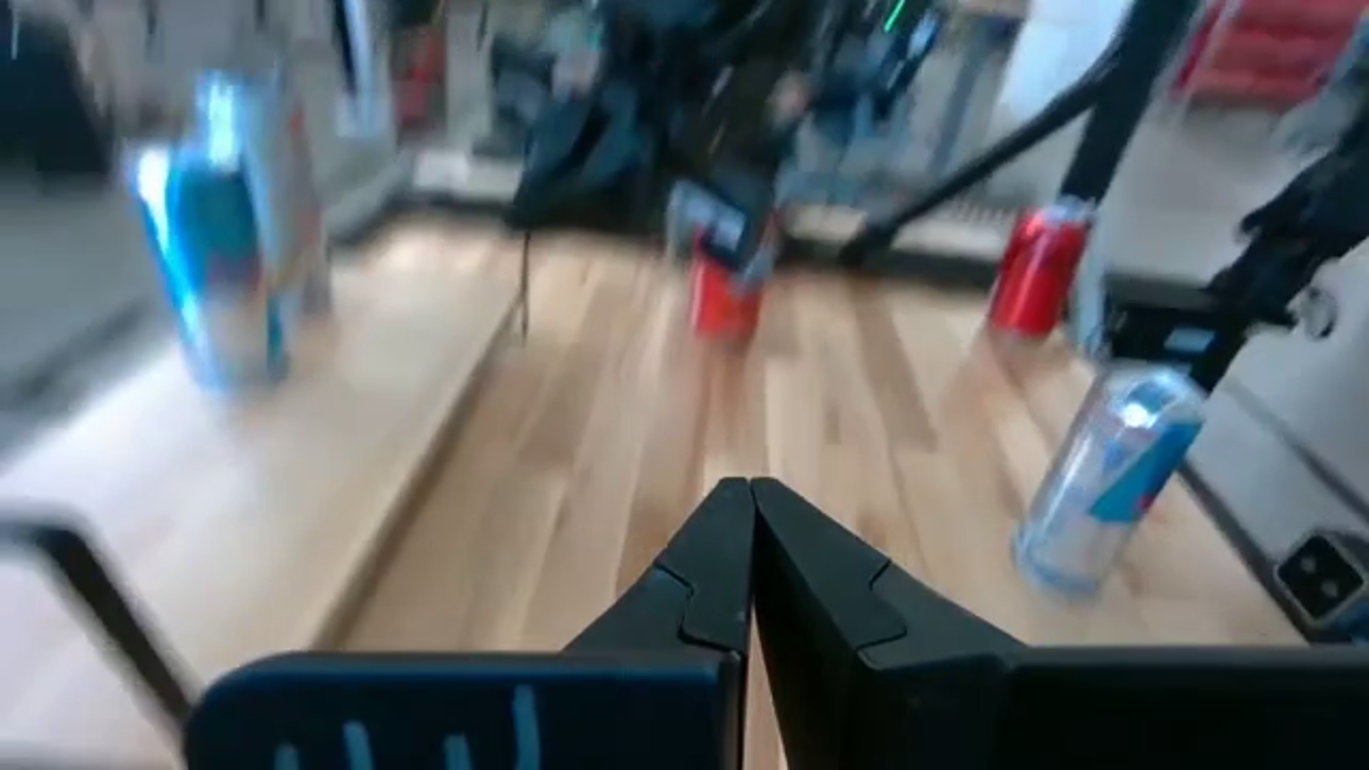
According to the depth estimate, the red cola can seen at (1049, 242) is 62.5 cm from the camera.
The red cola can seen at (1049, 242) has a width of 6.3 cm.
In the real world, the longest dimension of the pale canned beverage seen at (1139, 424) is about 14.0 cm.
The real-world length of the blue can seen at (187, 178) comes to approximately 13.4 cm.
